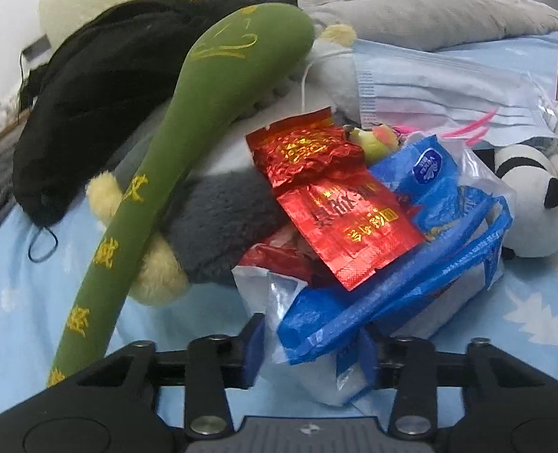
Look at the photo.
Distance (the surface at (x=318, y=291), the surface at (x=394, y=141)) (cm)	10.4
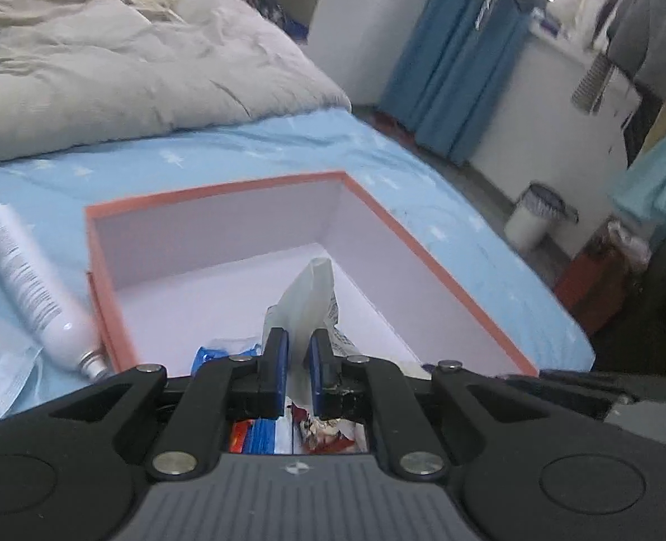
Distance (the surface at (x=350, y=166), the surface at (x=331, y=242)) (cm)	26.0
